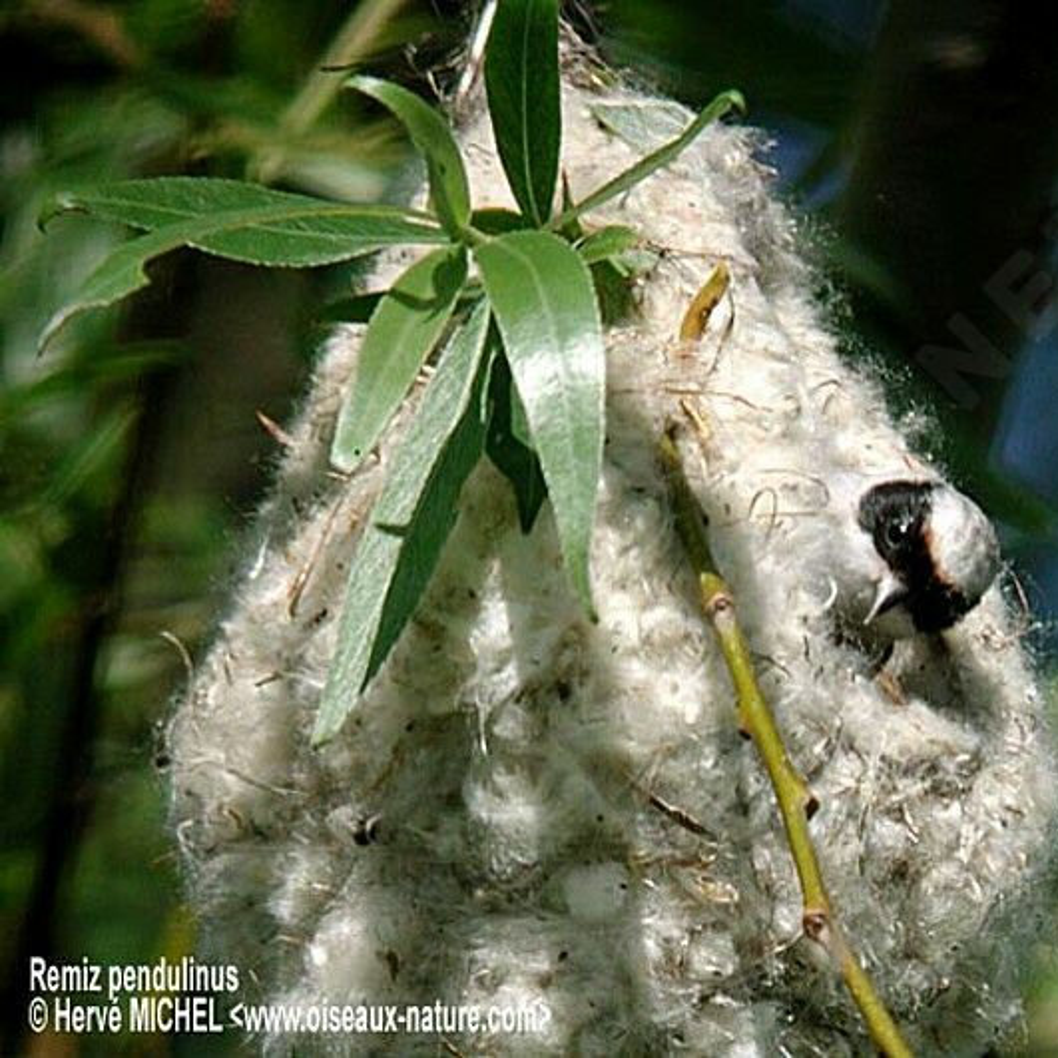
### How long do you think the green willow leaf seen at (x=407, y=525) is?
5.3 cm.

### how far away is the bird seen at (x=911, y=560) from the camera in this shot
48.5 cm.

